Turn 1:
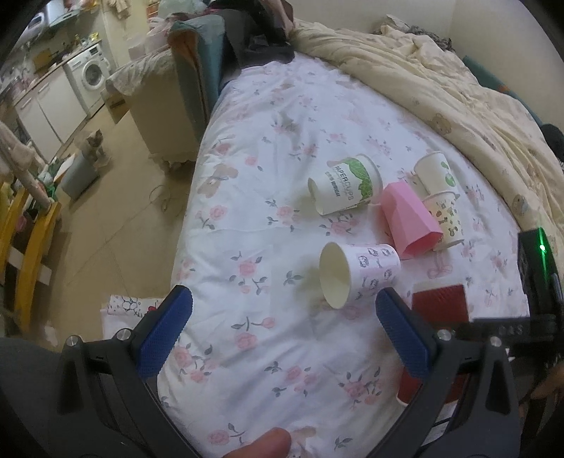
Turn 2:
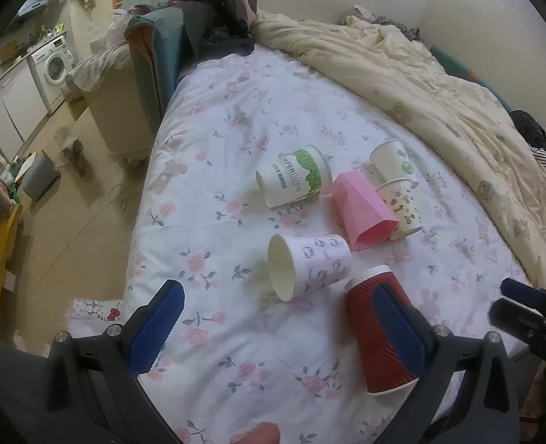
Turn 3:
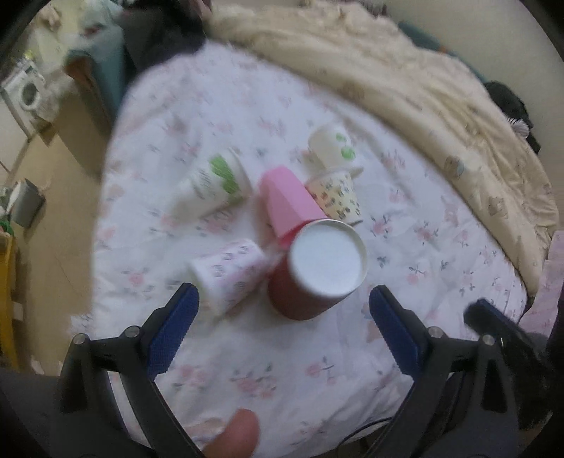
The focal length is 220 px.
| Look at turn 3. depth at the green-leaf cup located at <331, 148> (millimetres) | 306 |
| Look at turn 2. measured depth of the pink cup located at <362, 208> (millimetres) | 252 |
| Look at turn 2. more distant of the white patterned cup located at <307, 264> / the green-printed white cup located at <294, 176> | green-printed white cup |
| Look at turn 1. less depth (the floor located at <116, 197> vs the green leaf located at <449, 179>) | green leaf |
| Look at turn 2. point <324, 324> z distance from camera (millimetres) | 223 |
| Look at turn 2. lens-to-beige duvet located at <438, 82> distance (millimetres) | 587 |
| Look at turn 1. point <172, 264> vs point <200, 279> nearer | point <200, 279> |
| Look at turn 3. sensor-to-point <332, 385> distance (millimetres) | 204 |
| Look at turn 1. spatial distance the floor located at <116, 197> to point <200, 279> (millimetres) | 1058 |
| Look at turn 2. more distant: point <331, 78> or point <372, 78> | point <331, 78> |
